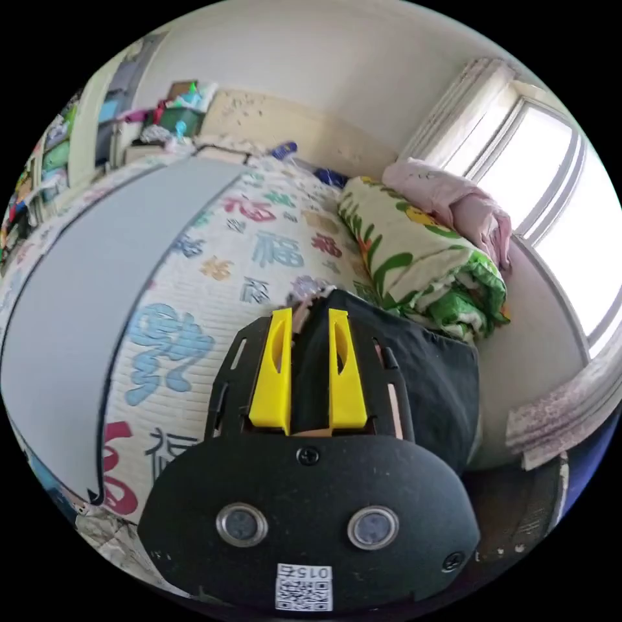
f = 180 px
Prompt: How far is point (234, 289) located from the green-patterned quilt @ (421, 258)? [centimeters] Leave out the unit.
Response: 59.1

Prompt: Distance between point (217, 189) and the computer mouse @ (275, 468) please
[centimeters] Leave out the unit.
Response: Not visible

